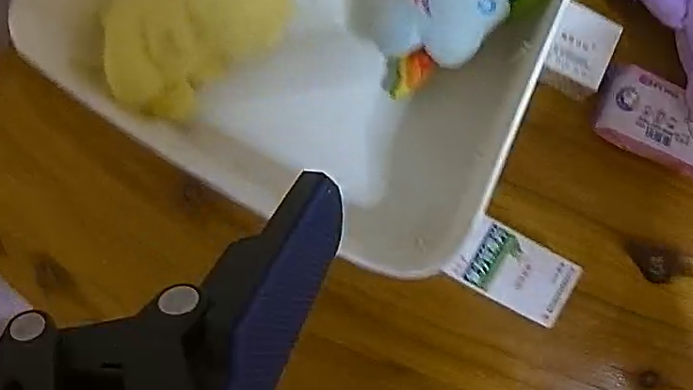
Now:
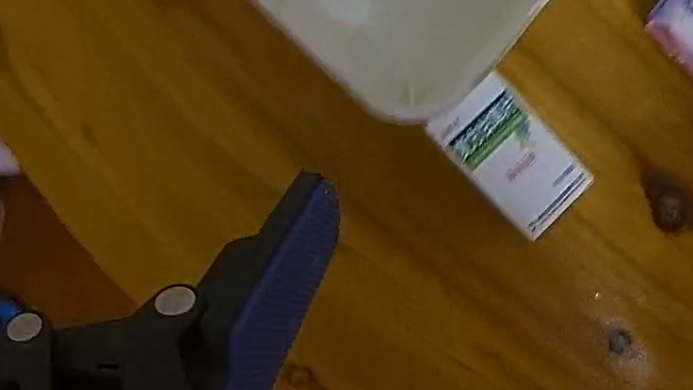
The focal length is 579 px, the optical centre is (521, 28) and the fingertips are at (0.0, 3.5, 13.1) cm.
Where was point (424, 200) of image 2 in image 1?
[457, 320]
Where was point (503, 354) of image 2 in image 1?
out of view
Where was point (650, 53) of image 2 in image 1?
[602, 149]
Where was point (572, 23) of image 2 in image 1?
[533, 147]
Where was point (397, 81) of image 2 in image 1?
[409, 240]
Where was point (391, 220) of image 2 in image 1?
[435, 340]
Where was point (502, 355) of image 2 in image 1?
out of view
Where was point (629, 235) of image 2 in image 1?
[629, 295]
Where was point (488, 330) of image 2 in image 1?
out of view
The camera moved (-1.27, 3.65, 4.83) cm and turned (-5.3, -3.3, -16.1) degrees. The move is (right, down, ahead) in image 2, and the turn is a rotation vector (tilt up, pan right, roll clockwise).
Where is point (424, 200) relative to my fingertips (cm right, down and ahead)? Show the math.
Same point in image 1: (457, 320)
Lens distortion: too large to triangulate
Depth ≈ 22.2 cm
Right of the camera ≈ -3.9 cm
Down from the camera ≈ 6.9 cm
From the fingertips = (right, down, depth) - fingertips = (-3.9, 6.9, 22.2) - (0.0, 3.5, 13.1) = (-3.9, 3.4, 9.1) cm
Between the fingers? no
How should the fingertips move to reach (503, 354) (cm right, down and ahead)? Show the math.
Same point in image 1: out of view, so can't triangulate
Depth ≈ 22.2 cm
Right of the camera ≈ -0.8 cm
Down from the camera ≈ 14.1 cm
From the fingertips = (right, down, depth) - fingertips = (-0.8, 14.1, 22.2) - (0.0, 3.5, 13.1) = (-0.8, 10.6, 9.1) cm
Between the fingers? no
